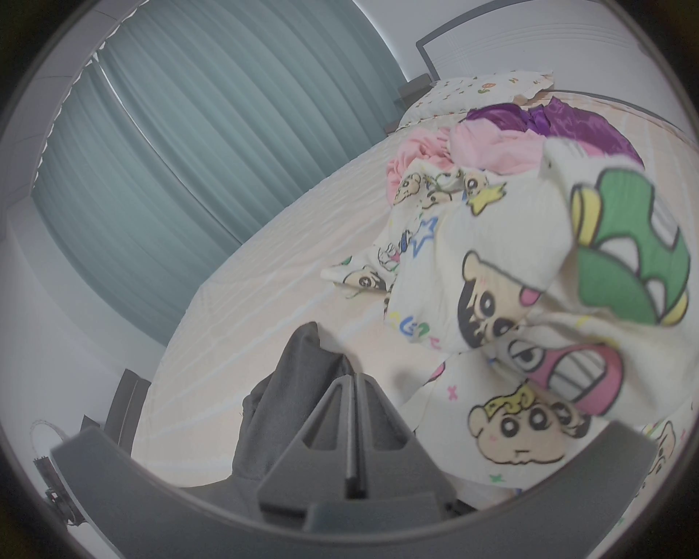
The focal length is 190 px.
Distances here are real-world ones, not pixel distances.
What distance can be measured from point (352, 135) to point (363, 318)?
1.386 metres

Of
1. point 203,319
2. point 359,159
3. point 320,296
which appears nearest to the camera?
point 320,296

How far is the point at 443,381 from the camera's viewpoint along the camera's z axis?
0.079 metres

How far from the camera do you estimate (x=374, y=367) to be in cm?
13.9

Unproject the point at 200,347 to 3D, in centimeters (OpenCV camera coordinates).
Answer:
(-36.1, 16.4, 36.8)

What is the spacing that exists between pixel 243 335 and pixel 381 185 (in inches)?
15.77

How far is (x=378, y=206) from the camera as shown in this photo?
0.317m

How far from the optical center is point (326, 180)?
2.798 feet

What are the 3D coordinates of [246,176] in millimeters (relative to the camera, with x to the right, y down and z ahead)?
(-677, -679, 1053)

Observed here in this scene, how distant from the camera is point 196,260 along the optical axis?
1230 millimetres

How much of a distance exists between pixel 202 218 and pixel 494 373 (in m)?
1.584

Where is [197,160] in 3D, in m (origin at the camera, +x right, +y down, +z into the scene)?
(-0.989, -0.775, 0.890)

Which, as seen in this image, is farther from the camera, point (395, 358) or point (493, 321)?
point (395, 358)

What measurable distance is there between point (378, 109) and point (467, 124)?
1.388 metres

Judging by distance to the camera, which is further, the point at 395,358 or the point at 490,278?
the point at 395,358

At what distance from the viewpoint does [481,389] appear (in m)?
0.064

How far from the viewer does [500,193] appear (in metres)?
0.063

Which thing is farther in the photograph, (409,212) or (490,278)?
(409,212)

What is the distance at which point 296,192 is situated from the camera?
1.206 metres

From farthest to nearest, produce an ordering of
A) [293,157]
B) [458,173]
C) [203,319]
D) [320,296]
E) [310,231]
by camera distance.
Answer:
1. [293,157]
2. [203,319]
3. [310,231]
4. [320,296]
5. [458,173]

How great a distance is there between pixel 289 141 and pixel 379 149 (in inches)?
26.68

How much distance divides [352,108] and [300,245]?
125.4 cm

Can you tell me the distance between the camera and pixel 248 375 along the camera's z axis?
21.1 centimetres
